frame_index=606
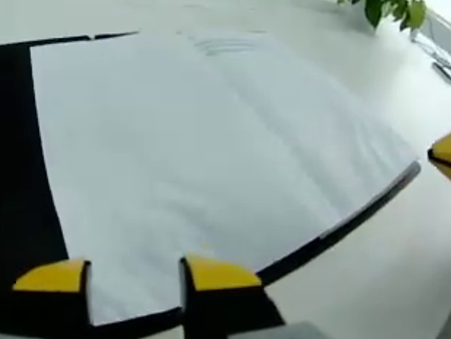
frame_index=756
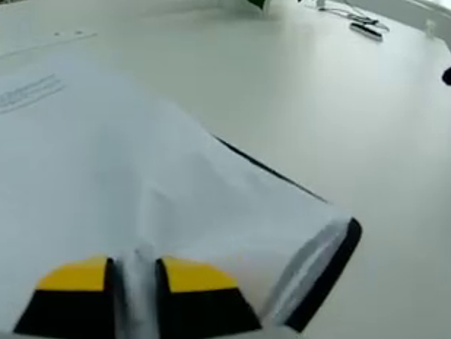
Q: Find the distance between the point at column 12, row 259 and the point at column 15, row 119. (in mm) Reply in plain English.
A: About 130 millimetres, straight-line.
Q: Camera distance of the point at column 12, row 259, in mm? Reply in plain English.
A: Close to 105 millimetres.
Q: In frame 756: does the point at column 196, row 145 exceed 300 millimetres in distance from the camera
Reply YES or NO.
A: NO
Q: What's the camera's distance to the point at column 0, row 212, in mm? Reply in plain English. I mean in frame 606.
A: About 148 millimetres from the camera.
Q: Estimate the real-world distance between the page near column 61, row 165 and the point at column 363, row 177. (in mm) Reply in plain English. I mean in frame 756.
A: It comes to 206 millimetres.
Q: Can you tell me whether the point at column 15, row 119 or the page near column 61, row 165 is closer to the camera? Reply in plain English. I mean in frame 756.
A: The page near column 61, row 165 is closest.
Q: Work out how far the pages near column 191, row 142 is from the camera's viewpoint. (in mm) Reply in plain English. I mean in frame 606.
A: Approximately 236 millimetres.
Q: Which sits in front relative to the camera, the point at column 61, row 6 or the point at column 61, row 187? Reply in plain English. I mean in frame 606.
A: The nearer one is the point at column 61, row 187.
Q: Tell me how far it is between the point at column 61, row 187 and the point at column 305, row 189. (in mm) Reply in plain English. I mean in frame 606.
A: Roughly 175 millimetres.
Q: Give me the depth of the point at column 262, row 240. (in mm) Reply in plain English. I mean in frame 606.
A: The point at column 262, row 240 sits about 195 millimetres away.
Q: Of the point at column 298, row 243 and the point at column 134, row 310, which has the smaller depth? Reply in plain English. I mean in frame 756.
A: The point at column 134, row 310 is closest.
